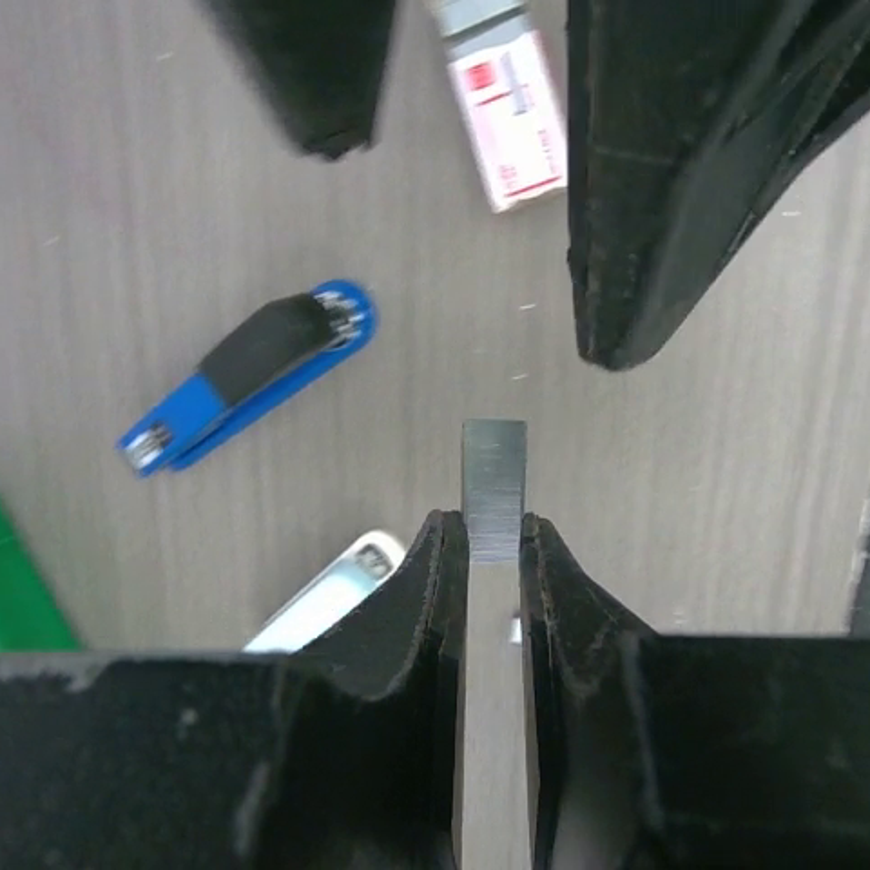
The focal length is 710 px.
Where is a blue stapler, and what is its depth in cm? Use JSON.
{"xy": [298, 336], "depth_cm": 30.4}
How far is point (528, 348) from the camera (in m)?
0.349
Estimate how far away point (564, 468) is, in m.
0.360
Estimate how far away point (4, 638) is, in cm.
39.4
